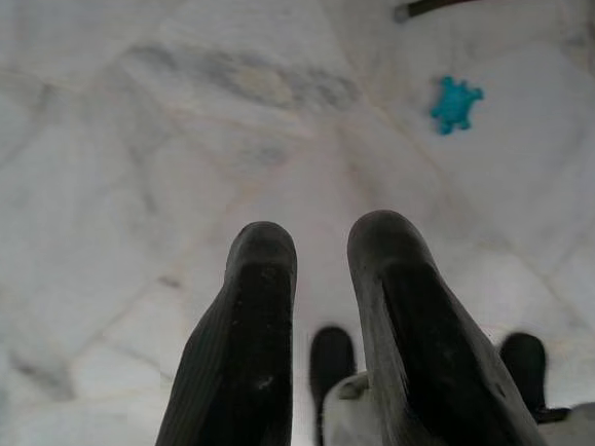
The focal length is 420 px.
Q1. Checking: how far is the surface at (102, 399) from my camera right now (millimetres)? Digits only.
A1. 635

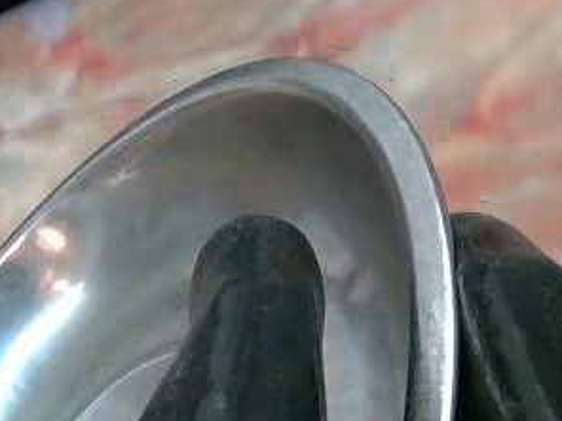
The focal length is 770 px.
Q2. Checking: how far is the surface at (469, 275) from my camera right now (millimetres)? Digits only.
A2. 78

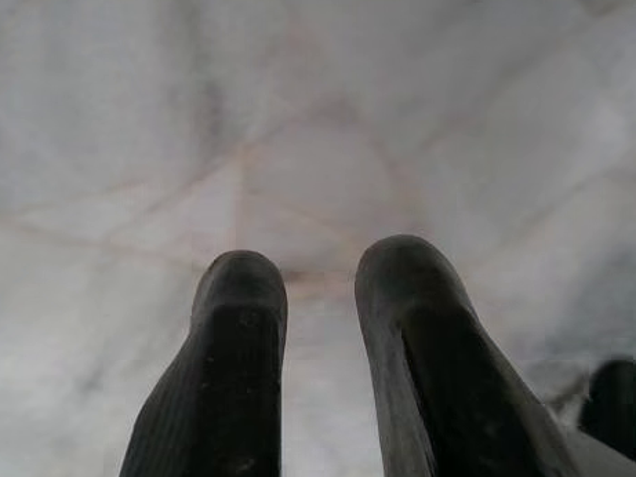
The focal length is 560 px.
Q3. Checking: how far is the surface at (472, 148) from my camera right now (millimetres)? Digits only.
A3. 665

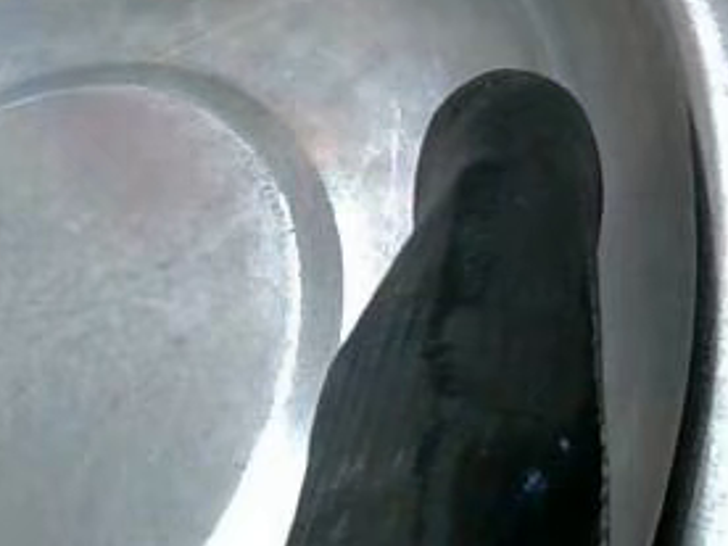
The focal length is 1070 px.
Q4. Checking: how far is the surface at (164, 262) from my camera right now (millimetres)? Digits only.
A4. 140

